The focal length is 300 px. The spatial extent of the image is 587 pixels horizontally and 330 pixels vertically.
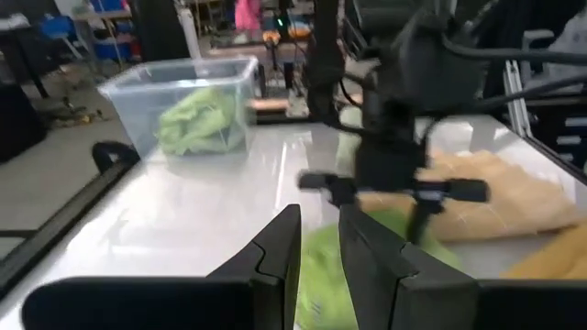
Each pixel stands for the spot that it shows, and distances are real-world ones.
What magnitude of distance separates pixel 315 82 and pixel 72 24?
4.724 metres

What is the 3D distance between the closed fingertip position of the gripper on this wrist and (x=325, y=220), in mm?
293

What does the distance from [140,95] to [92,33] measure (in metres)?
4.572

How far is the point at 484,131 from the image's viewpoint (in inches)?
22.38

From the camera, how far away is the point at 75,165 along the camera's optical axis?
2472 millimetres

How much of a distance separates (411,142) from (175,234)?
0.318 m

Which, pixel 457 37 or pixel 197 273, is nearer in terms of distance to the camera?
pixel 457 37

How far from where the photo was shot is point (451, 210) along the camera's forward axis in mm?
340

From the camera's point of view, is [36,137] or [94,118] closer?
[36,137]

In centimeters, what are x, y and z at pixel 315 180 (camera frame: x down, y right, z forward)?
(1.2, 2.1, 32.0)

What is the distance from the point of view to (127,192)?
0.496 metres

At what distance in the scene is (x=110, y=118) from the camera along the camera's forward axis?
3.377m

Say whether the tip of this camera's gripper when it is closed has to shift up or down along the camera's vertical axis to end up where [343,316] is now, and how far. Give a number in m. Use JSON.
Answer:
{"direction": "down", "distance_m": 0.109}

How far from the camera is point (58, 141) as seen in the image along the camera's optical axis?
2940mm

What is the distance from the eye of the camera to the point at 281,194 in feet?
1.491

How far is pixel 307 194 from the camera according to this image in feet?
1.472

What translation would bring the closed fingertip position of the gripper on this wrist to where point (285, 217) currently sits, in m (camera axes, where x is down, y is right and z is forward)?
(-0.004, -0.013, -0.017)

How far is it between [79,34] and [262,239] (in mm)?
5167

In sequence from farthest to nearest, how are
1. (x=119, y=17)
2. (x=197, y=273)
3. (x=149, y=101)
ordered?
(x=119, y=17), (x=149, y=101), (x=197, y=273)

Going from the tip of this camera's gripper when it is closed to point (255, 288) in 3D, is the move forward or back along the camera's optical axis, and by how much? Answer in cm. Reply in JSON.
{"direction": "back", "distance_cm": 7.4}

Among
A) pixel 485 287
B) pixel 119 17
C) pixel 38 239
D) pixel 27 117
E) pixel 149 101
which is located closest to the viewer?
pixel 485 287

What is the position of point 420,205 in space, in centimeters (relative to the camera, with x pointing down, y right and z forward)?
(3.6, 11.9, 28.3)

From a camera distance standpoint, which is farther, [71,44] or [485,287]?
[71,44]

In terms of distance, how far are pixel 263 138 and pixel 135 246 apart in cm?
32.3

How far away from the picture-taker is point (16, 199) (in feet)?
6.903

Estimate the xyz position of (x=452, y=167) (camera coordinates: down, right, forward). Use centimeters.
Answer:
(-0.2, 20.8, 39.1)

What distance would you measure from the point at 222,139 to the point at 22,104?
337.9cm
